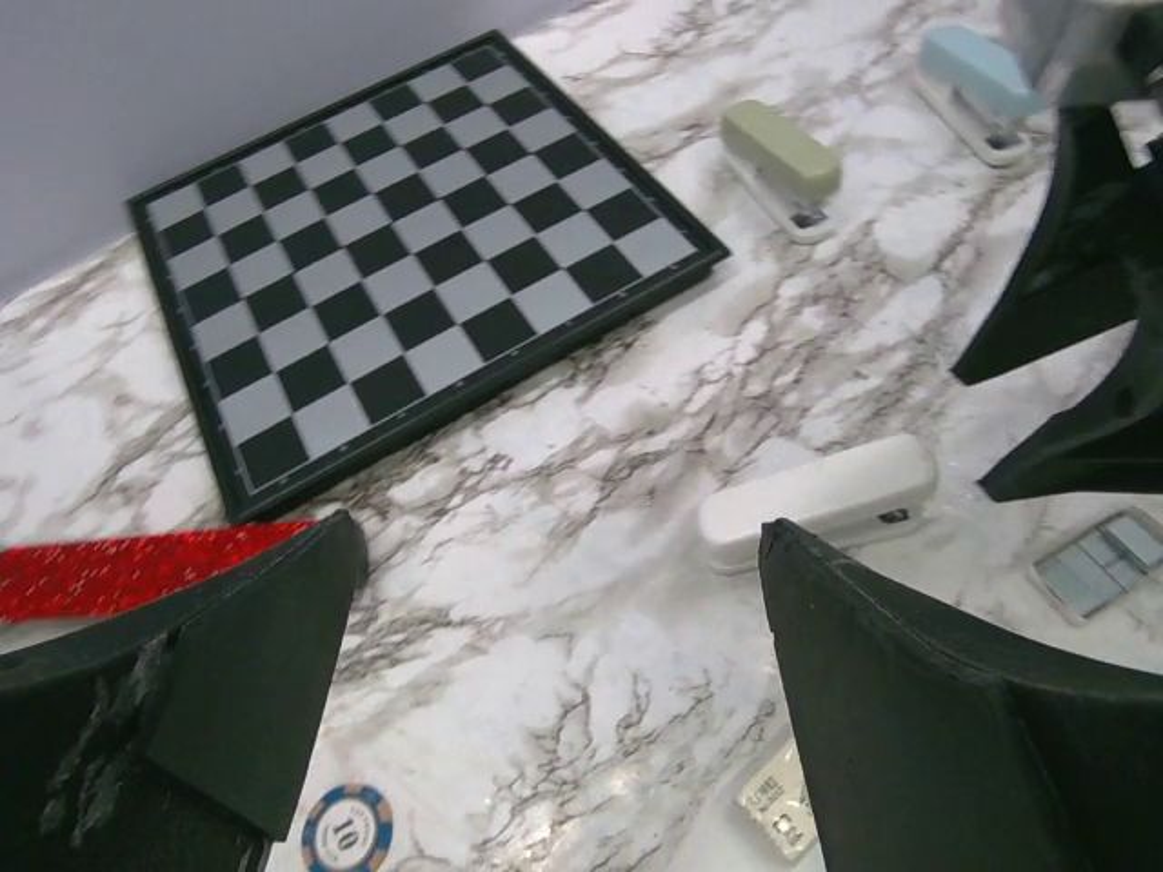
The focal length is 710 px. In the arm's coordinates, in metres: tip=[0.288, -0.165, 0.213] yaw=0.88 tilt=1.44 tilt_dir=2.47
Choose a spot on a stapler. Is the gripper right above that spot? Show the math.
Stapler: at (789, 171)
Where the gripper would land: (633, 722)
Error right in the image ≈ 0.105 m
Error up in the image ≈ 0.288 m
Image right, in the arm's axes = (cos(yaw), sin(yaw)) = (cos(0.88), sin(0.88)) = (0.637, 0.771)
Image up, in the arm's axes = (-sin(yaw), cos(yaw)) = (-0.771, 0.637)
Move = error right × image right + error up × image up = 0.105 × (0.637, 0.771) + 0.288 × (-0.771, 0.637) = (-0.155, 0.264) m
Target = tip + move = (0.288, -0.165) + (-0.155, 0.264) = (0.133, 0.099) m
Distance to move = √((-0.155)² + 0.264²) = 0.306 m
Lined up (within 0.02 m)? 0.306 ≥ 0.02, so no
